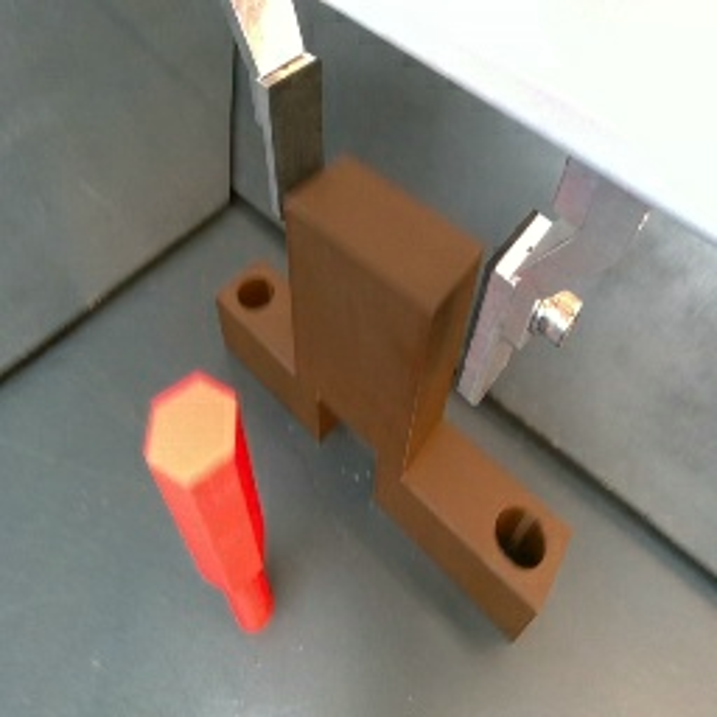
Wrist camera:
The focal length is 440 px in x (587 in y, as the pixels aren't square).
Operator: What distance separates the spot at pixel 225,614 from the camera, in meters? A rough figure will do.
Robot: Approximately 0.18 meters.
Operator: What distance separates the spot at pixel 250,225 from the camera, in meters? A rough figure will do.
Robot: Approximately 0.30 meters.
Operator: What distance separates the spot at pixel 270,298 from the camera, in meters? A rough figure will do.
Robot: Approximately 0.24 meters.
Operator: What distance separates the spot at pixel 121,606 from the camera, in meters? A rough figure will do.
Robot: Approximately 0.18 meters.
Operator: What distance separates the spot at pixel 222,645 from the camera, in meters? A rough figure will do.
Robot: Approximately 0.17 meters.
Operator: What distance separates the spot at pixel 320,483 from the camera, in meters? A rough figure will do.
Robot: Approximately 0.21 meters.
